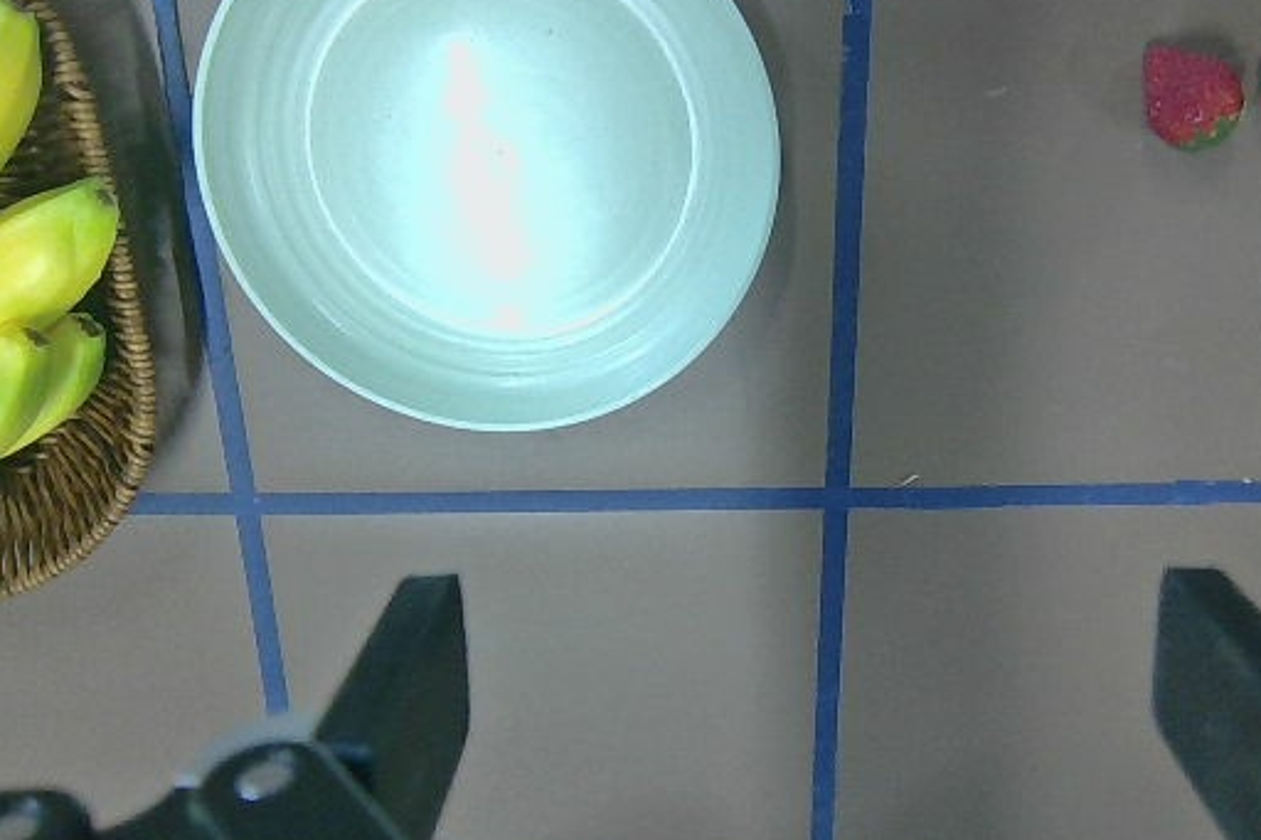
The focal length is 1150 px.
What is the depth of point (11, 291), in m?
0.361
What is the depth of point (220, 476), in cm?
46.0
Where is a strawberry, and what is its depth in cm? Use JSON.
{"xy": [1190, 89], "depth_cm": 38.6}
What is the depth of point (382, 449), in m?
0.456
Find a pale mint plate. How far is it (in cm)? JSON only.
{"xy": [486, 121], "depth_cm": 40.4}
